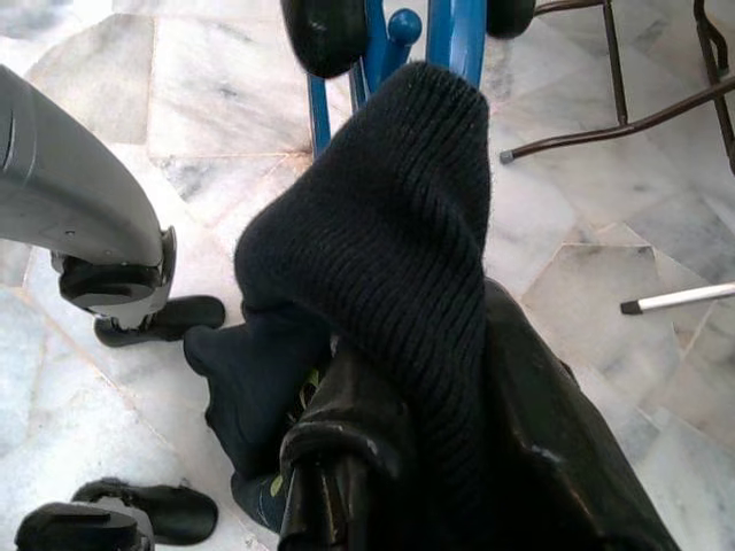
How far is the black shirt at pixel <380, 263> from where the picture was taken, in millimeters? Approximately 62 mm.
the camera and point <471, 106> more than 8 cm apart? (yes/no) No.
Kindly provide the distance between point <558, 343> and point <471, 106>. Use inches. I'd say 34.7 in.
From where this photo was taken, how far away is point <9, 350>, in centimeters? 69.0 cm, roughly.
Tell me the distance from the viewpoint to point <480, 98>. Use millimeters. Depth: 65 mm.
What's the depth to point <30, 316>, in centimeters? It's 71.3 cm away.
